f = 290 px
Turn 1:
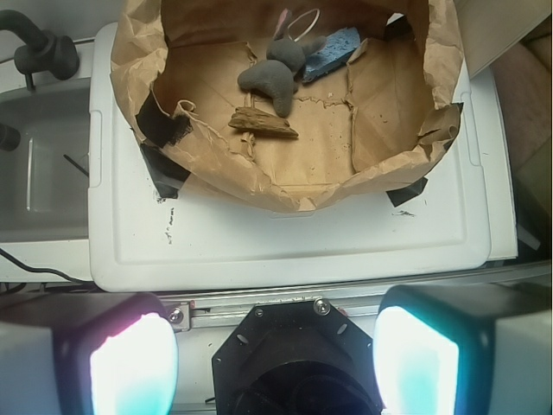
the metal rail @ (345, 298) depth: 0.272 m
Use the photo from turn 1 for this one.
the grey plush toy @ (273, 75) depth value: 0.255 m
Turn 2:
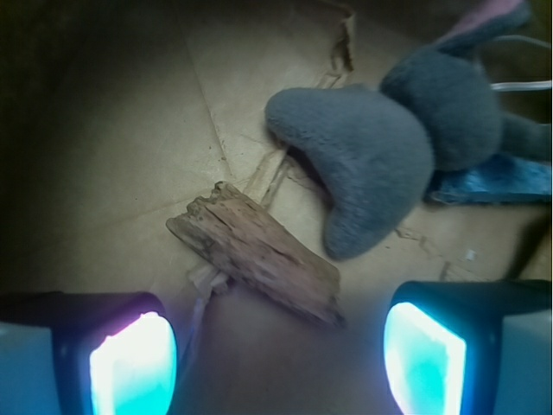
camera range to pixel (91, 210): 0.102 m
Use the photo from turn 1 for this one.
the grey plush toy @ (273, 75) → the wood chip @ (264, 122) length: 0.043 m
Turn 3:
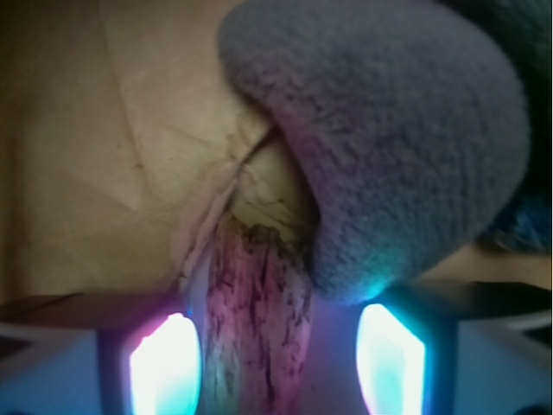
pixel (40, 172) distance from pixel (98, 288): 0.029 m
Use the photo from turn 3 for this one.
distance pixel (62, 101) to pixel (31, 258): 0.036 m
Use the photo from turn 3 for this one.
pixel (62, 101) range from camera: 0.059 m
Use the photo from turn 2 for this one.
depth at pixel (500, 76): 0.099 m
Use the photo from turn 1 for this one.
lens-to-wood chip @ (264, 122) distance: 0.264 m
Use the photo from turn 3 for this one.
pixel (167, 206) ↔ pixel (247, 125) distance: 0.024 m
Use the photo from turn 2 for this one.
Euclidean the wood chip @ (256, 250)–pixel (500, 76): 0.114 m
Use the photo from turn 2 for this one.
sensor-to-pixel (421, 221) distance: 0.100 m
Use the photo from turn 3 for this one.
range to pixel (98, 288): 0.063 m
